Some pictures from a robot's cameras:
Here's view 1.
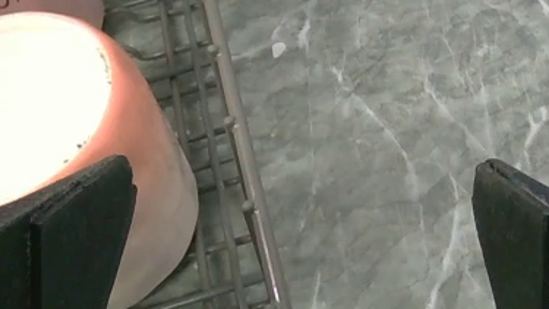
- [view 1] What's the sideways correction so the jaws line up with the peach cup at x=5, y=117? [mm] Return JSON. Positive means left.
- {"left_mm": 92}
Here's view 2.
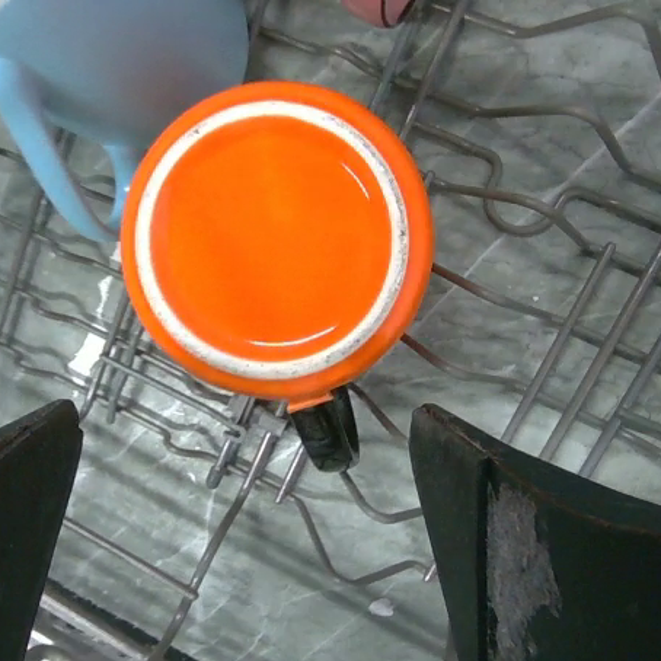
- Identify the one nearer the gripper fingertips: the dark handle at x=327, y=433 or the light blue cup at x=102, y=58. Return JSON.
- {"result": "dark handle"}
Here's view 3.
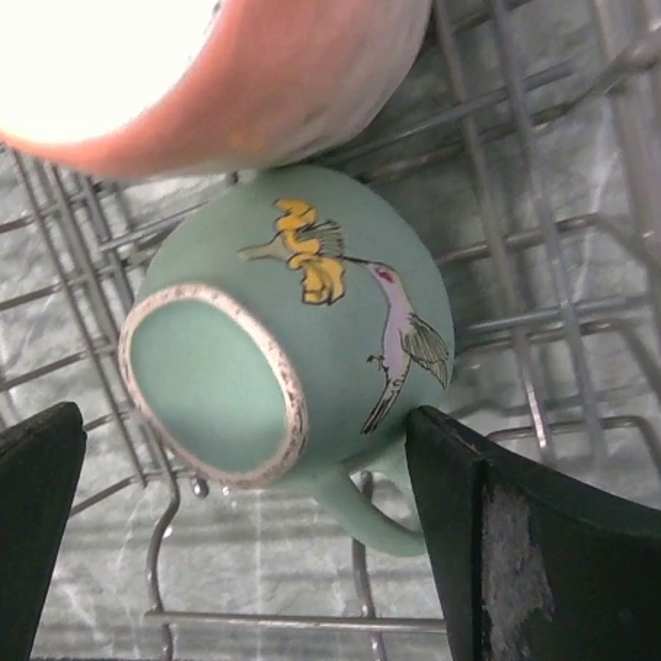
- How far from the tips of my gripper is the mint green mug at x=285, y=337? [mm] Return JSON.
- {"result_mm": 43}
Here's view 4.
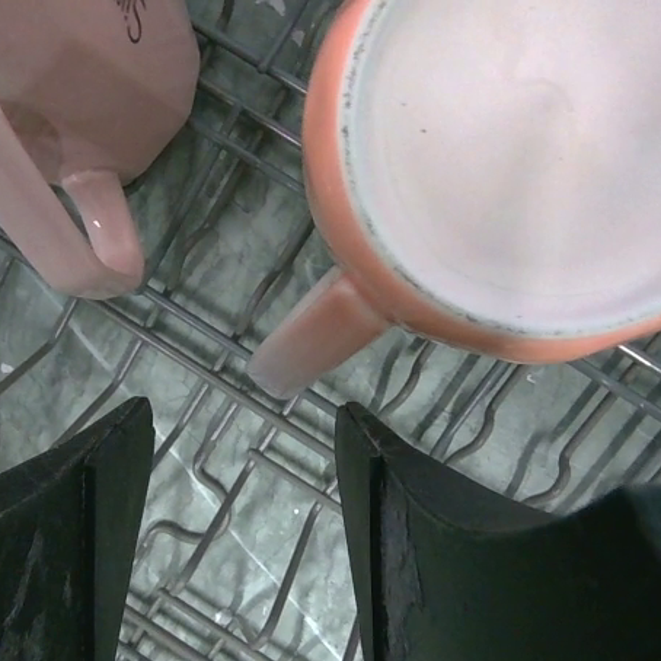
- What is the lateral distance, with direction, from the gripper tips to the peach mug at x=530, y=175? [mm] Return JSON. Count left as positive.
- {"left_mm": -46}
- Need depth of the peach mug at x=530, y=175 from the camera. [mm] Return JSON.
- {"result_mm": 93}
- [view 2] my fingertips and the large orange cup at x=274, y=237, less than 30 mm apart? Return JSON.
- {"result": false}
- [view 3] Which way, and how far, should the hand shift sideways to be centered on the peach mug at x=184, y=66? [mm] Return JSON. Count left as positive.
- {"left_mm": 9}
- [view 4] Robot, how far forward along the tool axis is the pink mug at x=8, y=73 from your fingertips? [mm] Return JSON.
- {"result_mm": 24}
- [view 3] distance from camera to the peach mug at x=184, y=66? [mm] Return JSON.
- {"result_mm": 82}
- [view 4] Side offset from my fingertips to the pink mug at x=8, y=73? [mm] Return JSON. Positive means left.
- {"left_mm": 45}
